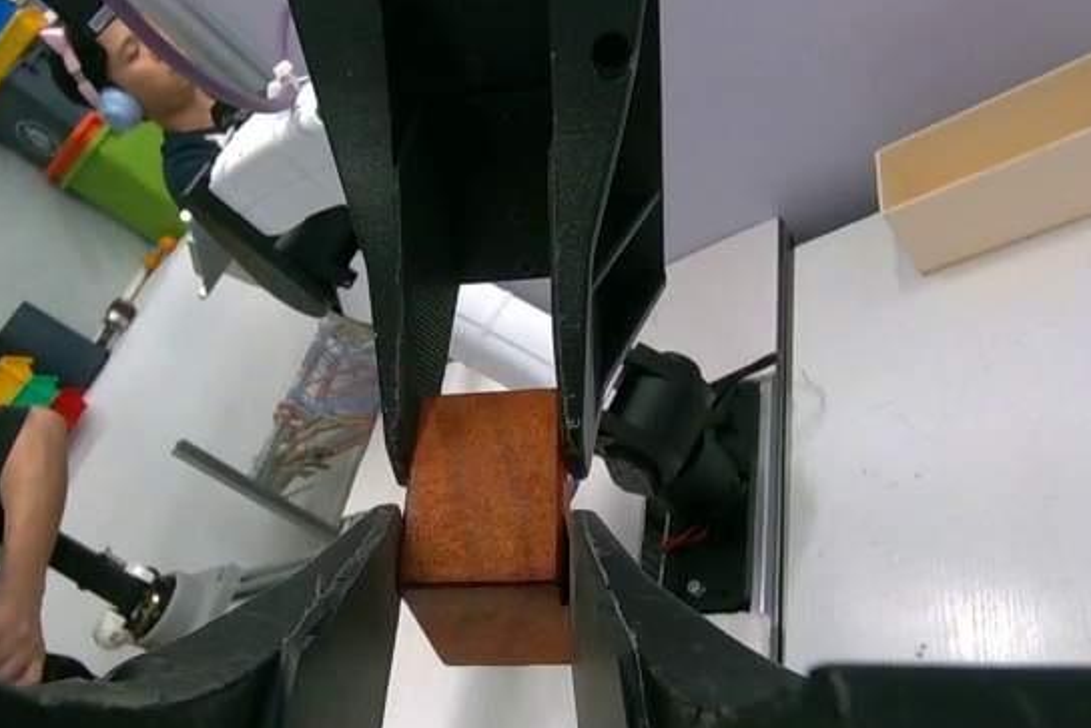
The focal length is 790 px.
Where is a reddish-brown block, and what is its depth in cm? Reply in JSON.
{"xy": [482, 554], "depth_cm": 13.9}
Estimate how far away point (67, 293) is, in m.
2.470
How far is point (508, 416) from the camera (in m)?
0.153
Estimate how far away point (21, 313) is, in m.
2.203
